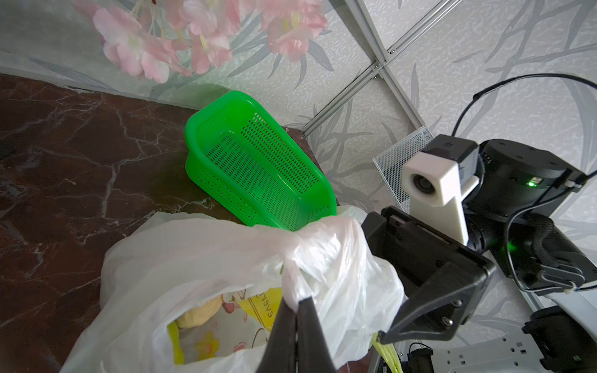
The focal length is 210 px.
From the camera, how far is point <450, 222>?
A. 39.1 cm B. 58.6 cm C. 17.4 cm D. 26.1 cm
C.
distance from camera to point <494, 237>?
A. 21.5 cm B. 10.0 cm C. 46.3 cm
A.
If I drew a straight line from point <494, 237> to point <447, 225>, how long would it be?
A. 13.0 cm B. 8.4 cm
B.
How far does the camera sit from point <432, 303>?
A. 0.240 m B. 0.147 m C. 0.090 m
B.
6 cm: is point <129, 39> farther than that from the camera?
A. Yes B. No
A.
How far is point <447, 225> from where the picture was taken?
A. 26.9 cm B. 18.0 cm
B.
